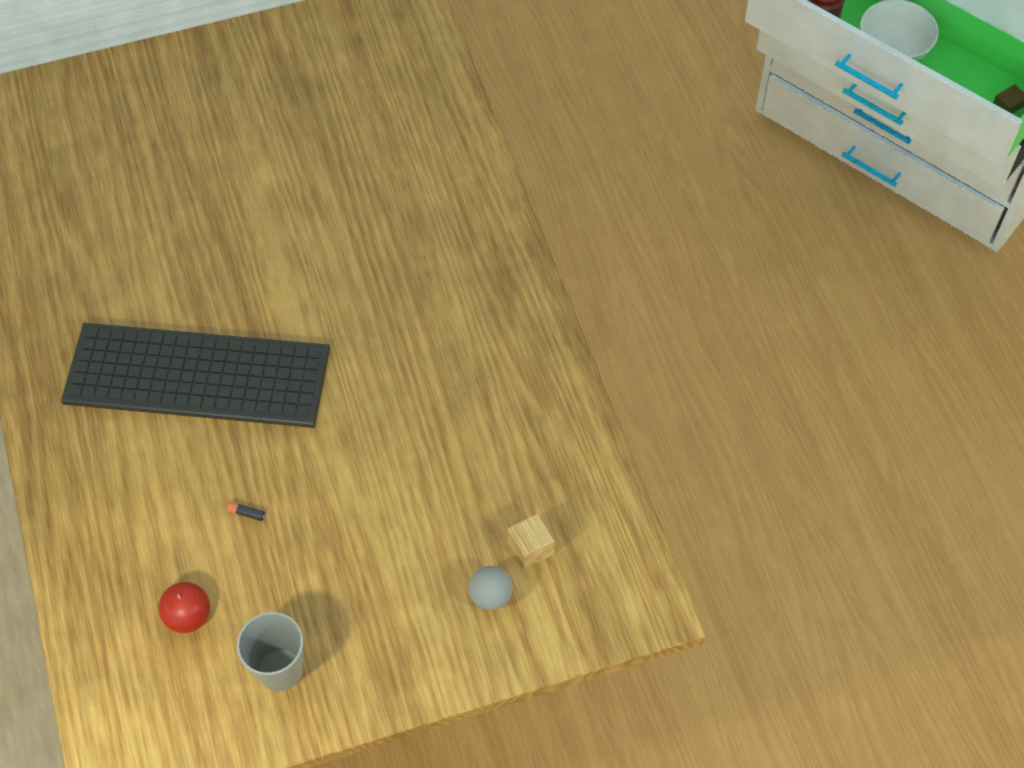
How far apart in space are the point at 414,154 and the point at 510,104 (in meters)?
1.136

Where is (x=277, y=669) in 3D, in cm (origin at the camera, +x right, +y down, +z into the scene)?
(-29.9, 36.4, 203.0)

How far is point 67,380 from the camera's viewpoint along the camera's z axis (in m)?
2.233

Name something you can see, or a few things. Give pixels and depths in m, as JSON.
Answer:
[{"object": "battery", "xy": [246, 511], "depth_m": 2.130}, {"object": "block", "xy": [530, 541], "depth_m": 2.071}]

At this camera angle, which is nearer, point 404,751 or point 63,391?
point 63,391

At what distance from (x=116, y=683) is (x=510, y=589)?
51.6 cm

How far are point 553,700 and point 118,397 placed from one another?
41.28 inches

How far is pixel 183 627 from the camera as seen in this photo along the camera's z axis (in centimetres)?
202.2

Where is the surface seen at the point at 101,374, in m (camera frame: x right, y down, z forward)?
(-0.577, -0.013, 2.237)

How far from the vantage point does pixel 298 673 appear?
199.9 cm

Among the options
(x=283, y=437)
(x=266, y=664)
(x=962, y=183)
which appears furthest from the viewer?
(x=962, y=183)

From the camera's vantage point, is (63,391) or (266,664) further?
(63,391)

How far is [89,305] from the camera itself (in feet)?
7.584

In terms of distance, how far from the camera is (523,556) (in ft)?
6.780

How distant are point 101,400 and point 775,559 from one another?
1.352m

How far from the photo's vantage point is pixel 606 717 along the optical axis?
111.80 inches

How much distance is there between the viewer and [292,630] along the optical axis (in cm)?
198.5

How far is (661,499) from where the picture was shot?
3053 millimetres
